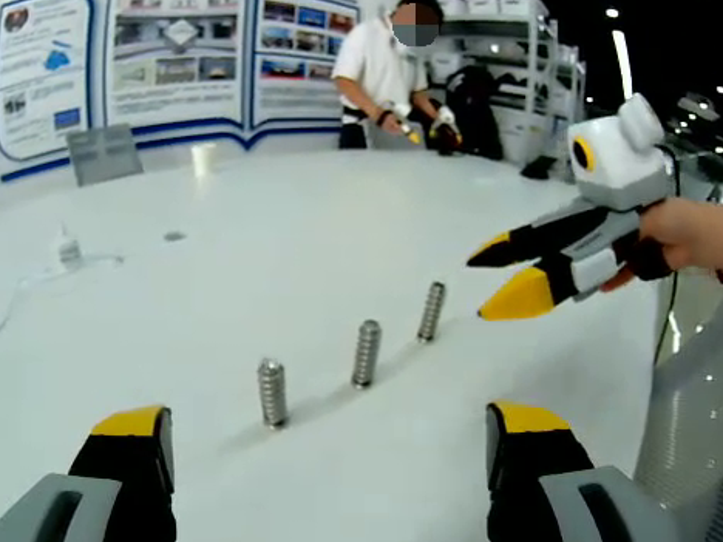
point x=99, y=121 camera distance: 133.7 cm
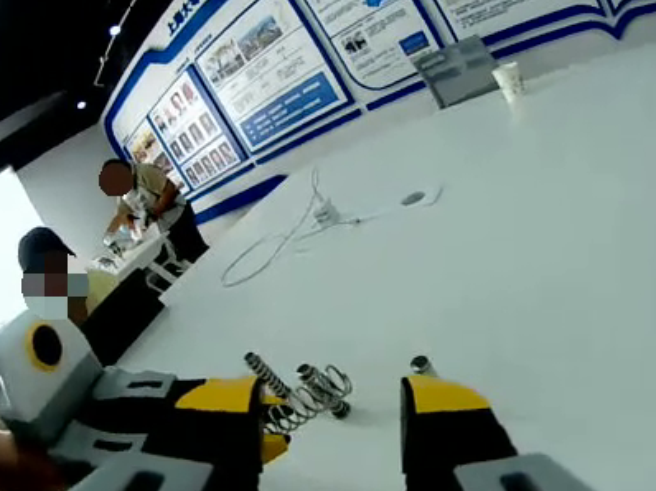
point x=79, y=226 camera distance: 373.1 cm
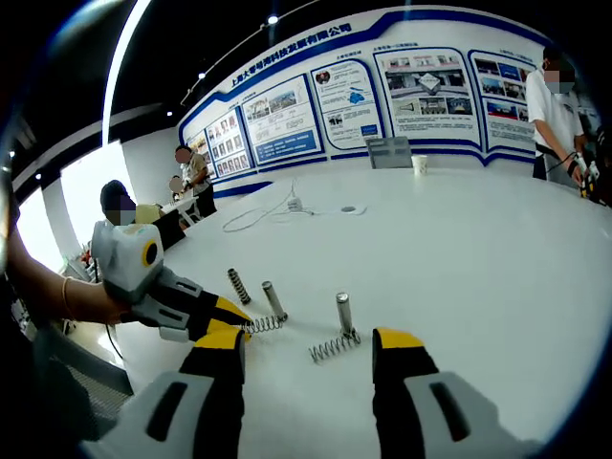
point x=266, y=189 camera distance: 109.0 cm
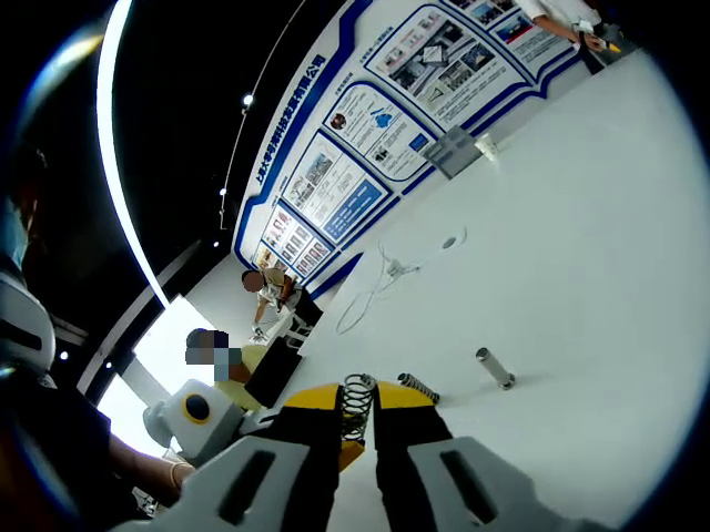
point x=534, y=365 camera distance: 15.5 cm
